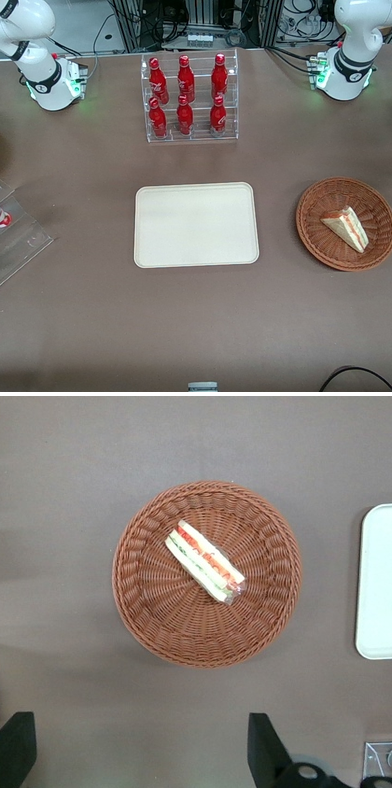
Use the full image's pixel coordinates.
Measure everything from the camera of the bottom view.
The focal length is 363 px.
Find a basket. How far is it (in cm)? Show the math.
Pixel: (150, 626)
Opposite edges: (139, 642), (273, 507)
Apparent span = √((273 - 139)² + (642 - 507)²) = 190 px
True span ≈ 29.2 cm
Depth = focal length · true span / apparent span = 363 · 29.2 / 190 = 55.8 cm
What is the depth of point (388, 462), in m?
0.572
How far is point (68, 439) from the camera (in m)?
0.570
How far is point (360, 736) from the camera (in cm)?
67.1
